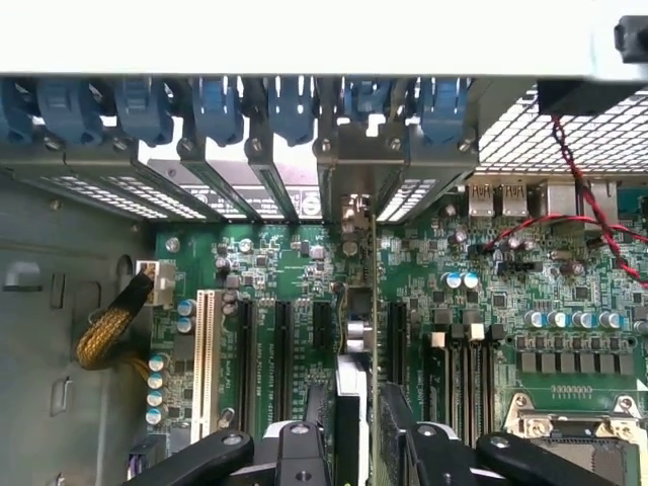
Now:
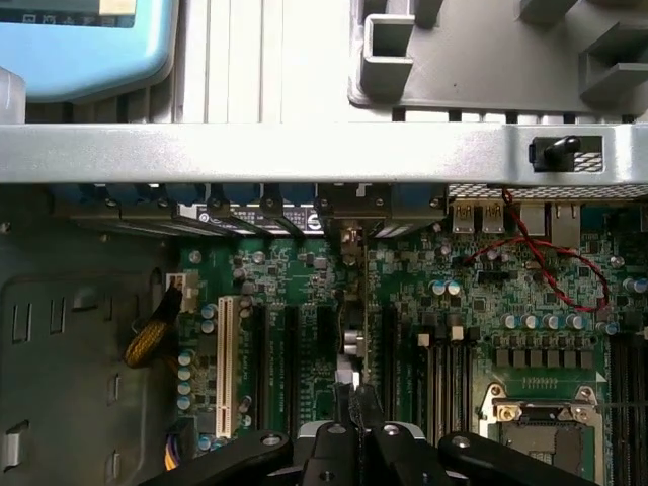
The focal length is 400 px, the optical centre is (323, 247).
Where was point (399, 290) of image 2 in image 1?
[407, 283]
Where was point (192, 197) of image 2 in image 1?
[156, 133]
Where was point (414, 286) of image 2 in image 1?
[425, 279]
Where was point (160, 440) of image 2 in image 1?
[122, 463]
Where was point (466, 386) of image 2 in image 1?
[487, 395]
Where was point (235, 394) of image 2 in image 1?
[215, 405]
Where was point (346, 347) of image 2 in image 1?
[350, 343]
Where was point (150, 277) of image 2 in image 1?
[117, 265]
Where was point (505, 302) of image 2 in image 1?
[529, 297]
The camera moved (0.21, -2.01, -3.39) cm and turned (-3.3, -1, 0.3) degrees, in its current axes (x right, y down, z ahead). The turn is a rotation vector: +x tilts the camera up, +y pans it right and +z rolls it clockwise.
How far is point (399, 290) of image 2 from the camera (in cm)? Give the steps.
Same point in image 1: (407, 283)
Lens distortion: small
Without the rotation = (407, 283) rotated by (3.3, 1, -0.3) degrees = (414, 260)
Shift in y = 260 - 290 = -30 px
Pixels from centre = 260 - 247 = 13 px
Depth = (focal length * move down - pixels from centre * move ahead) / shift = (400 * (-2.01) - 13 * (-3.39)) / (-30) = (-804 - (-44.07)) / (-30) = -759.93 / (-30) = 25.3 cm
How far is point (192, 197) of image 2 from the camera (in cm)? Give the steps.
Same point in image 1: (156, 133)
Lens distortion: small
Without the rotation = (156, 133) rotated by (3.3, 1, -0.3) degrees = (161, 109)
Shift in y = 109 - 197 = -88 px
Pixels from centre = 109 - 247 = -138 px
Depth = (focal length * move down - pixels from centre * move ahead) / shift = (400 * (-2.01) - (-138) * (-3.39)) / (-88) = (-804 - 467.82) / (-88) = -1271.82 / (-88) = 14.5 cm
